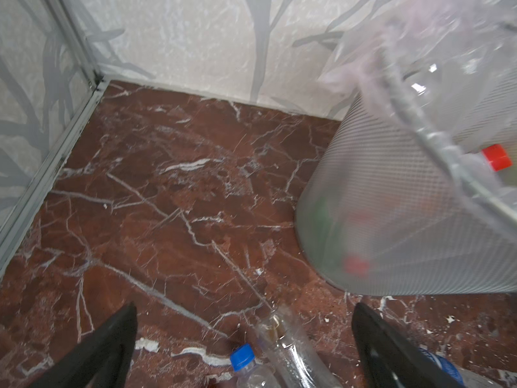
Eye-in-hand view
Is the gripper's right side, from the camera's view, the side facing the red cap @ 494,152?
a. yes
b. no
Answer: a.
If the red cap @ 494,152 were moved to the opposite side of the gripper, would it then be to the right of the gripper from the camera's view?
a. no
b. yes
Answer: a.
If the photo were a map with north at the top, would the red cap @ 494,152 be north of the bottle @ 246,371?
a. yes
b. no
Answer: a.
